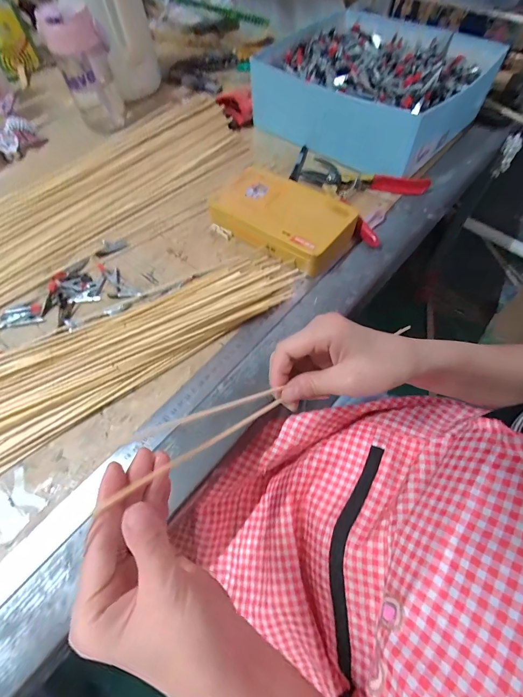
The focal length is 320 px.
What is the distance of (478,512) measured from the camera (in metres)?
0.210

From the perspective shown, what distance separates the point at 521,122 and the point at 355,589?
772mm

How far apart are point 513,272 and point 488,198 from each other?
10.16 inches

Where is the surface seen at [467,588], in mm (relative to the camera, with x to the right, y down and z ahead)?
(123, 144, 191)

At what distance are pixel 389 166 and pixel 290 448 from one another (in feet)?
1.673

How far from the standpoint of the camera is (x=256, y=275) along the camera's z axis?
1.254 ft

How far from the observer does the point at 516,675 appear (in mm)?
157

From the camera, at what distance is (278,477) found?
0.366 metres

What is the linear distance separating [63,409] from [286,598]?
290mm

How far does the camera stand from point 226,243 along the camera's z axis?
44.5cm

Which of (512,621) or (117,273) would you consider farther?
(117,273)

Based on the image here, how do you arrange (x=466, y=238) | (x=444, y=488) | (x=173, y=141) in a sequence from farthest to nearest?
(x=466, y=238), (x=173, y=141), (x=444, y=488)

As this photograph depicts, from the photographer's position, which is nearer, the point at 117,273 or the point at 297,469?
the point at 297,469

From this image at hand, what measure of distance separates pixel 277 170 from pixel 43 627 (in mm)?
608

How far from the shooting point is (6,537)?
0.925ft

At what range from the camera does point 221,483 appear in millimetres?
346

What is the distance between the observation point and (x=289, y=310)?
38.6 centimetres

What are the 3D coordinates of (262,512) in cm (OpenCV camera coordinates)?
(0.2, 19.2, 37.2)

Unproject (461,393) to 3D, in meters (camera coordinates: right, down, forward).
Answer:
(0.196, 0.044, 0.311)

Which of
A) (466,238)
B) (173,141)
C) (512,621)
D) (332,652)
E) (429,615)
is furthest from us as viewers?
(466,238)

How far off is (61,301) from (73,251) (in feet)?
0.297

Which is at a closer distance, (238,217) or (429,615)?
(429,615)

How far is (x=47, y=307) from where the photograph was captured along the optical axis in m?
0.398
